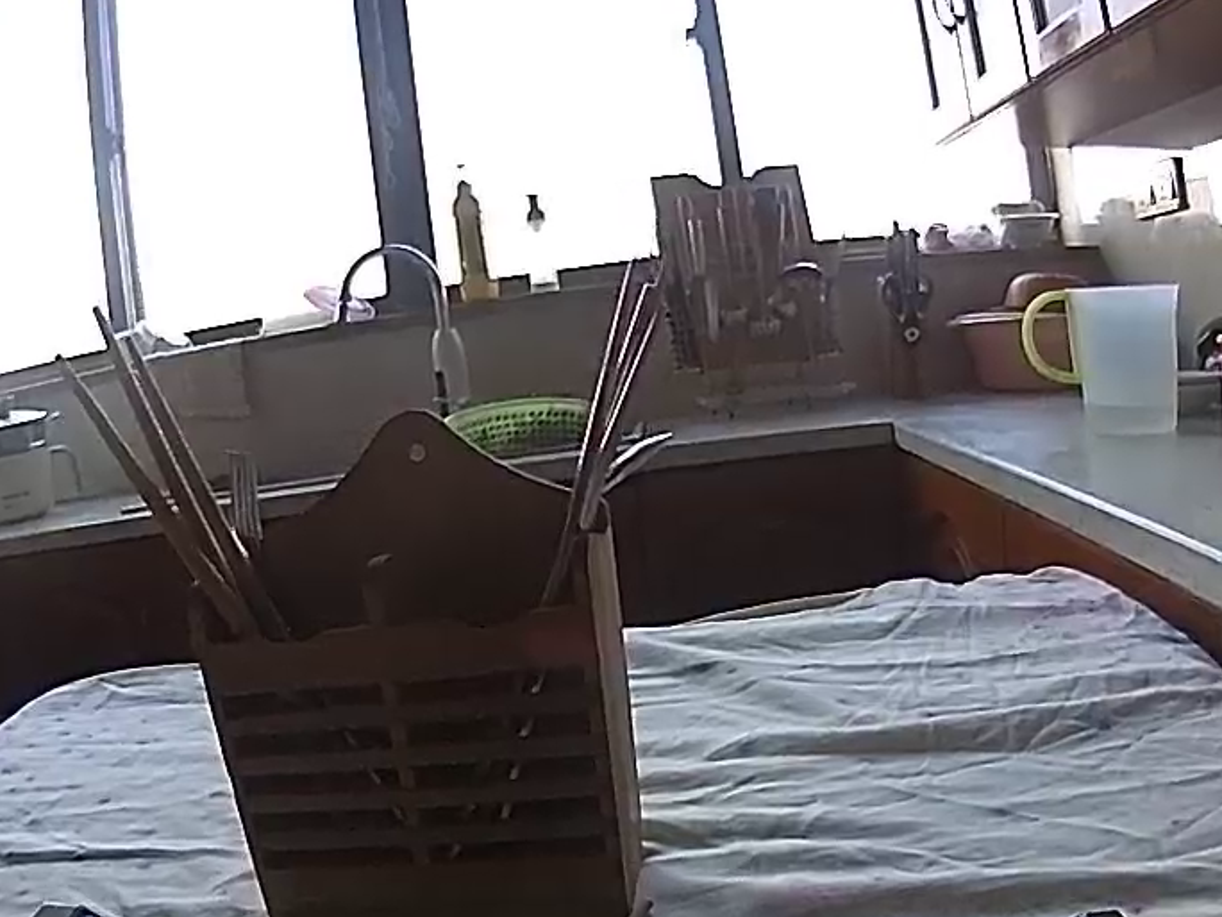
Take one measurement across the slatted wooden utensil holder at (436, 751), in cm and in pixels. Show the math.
Physical span ≈ 19.0 cm
Edge pixels: (387, 424), (437, 913)
Span in pixels = √((437 − 387)² + (913 − 424)²) = 492 px
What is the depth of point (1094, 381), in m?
1.083
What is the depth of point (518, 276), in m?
2.052
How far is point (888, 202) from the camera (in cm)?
204.5
